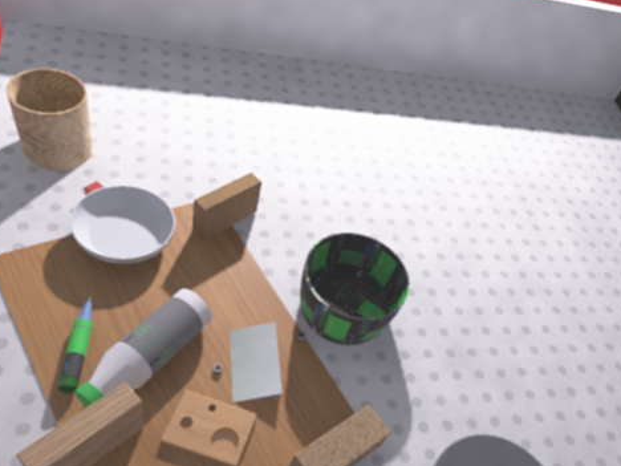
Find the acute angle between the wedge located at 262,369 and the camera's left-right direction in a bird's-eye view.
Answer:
~84 degrees
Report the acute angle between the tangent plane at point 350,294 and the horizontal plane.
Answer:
~0 degrees
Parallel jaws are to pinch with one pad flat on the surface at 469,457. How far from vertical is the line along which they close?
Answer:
~74 degrees
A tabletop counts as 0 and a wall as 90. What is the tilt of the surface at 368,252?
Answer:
~86 degrees
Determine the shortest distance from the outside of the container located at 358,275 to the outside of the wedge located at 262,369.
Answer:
~1.5 in
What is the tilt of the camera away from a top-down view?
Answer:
~42 degrees
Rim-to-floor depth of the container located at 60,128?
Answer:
~3.4 in
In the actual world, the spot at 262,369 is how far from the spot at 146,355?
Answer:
~5.0 in
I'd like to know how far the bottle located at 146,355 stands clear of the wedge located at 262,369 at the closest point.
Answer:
~1.1 in
